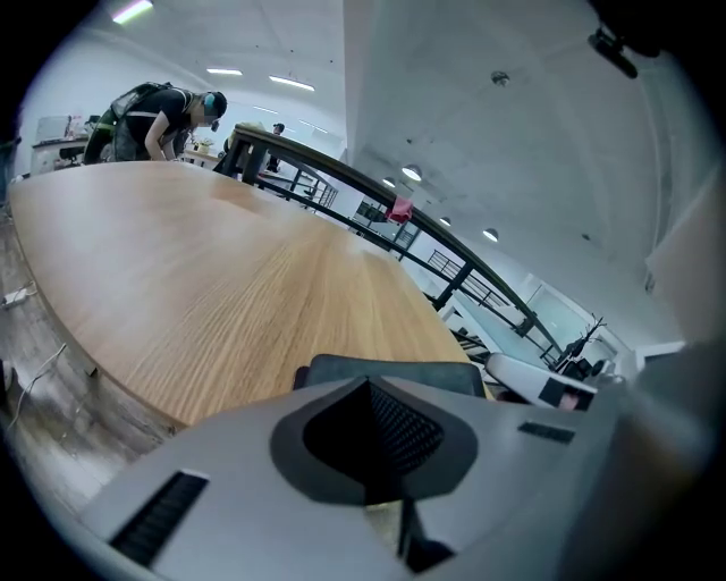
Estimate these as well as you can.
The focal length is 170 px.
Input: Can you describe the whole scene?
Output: This is a wide, fisheye view of a bright indoor space with white walls and ceiling lights, with a grey gripper at the bottom. A long wood-grain surface stretches away beside a dark railing with something red on it. At the far end, a person in dark clothes with a backpack and headgear leans forward.
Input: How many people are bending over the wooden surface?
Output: Just one.
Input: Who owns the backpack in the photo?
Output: The photo doesn't show who owns the backpack.
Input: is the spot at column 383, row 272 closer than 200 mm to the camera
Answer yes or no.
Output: no
